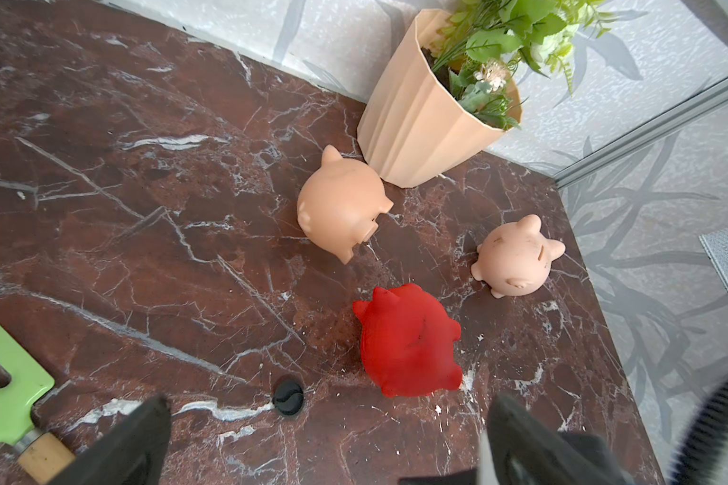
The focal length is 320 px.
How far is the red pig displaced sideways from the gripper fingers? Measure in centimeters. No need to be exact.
right by 9
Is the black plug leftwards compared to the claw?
Yes
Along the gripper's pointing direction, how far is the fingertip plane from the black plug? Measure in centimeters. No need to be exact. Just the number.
17
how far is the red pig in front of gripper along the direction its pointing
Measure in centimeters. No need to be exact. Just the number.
18
